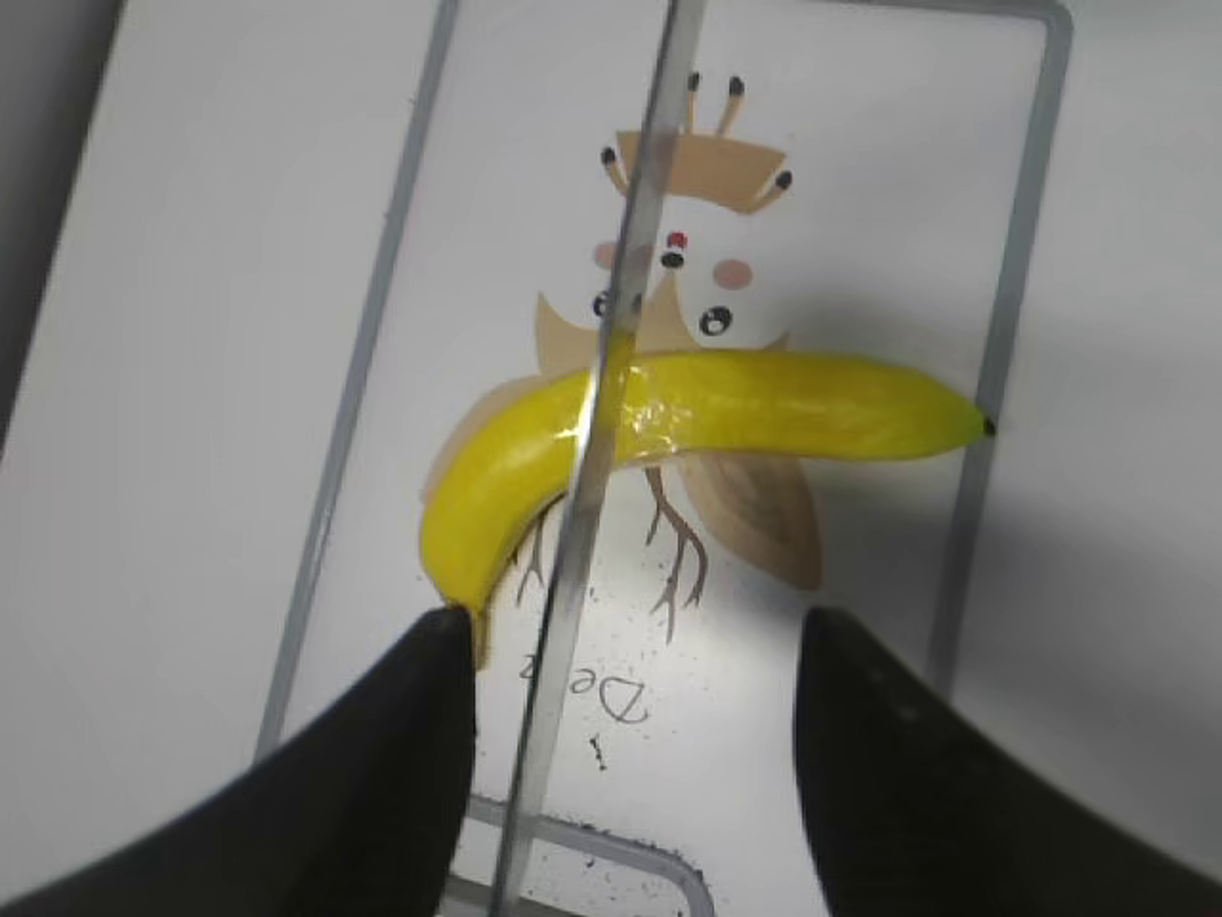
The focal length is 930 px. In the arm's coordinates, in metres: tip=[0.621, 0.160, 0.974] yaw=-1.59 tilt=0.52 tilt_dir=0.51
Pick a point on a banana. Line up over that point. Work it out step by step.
Banana: pixel (850, 409)
Spot straight below the gripper: (786, 586)
Gap right in the image ≈ 0.022 m
Gap up in the image ≈ 0.052 m
Image right, in the arm's axes = (cos(yaw), sin(yaw)) = (cos(-1.59), sin(-1.59)) = (-0.019, -1.000)
Image up, in the arm's axes = (-sin(yaw), cos(yaw)) = (1.000, -0.019)
Move = gap right * image right + gap up * image up = 0.022 * (-0.019, -1.000) + 0.052 * (1.000, -0.019) = (0.052, -0.023) m
Target = tip + move = (0.621, 0.160) + (0.052, -0.023) = (0.673, 0.137) m
Length of the move = sqrt(0.052^2 + (-0.023)^2) = 0.057 m
Lined up before moving (within 0.02 m)? 0.057 >= 0.02, so no
